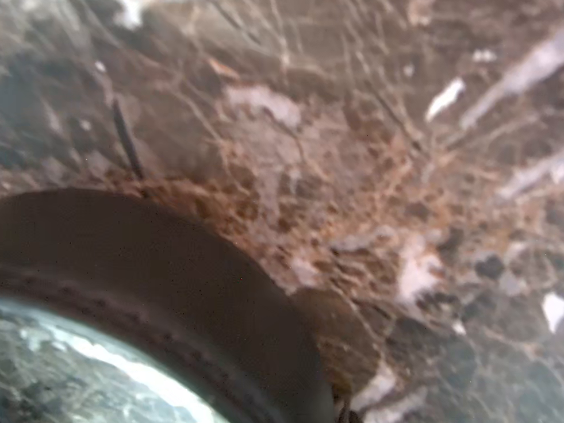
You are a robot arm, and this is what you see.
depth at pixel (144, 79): 8.5 centimetres.
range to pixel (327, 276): 9.0 centimetres.
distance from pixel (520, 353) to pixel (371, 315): 3.6 centimetres.
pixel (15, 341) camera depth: 11.1 centimetres.
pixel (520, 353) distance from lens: 8.7 centimetres.
